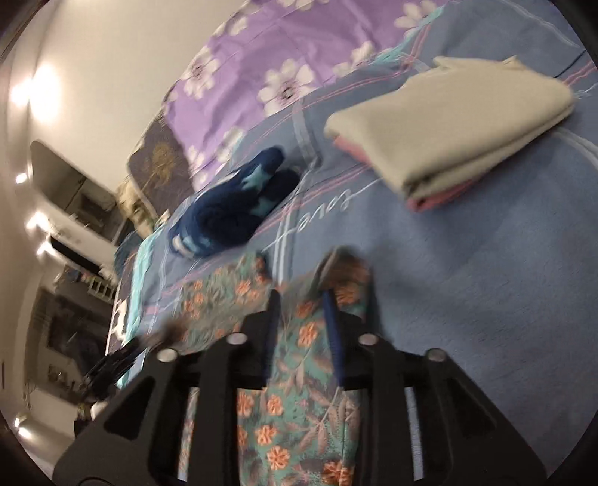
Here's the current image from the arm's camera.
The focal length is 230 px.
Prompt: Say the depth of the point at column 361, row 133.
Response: Roughly 143 millimeters from the viewpoint.

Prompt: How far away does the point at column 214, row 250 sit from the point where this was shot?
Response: The depth is 329 millimeters.

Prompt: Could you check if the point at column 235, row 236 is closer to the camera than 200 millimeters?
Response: no

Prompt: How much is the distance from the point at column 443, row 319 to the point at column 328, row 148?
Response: About 361 millimeters apart.

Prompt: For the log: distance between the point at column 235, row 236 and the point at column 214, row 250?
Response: Approximately 47 millimeters.

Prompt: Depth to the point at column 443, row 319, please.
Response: 106 millimeters.

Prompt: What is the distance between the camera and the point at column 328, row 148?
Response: About 398 millimeters from the camera.

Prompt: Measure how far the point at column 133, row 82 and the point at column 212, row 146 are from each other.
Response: 715 millimeters or so.

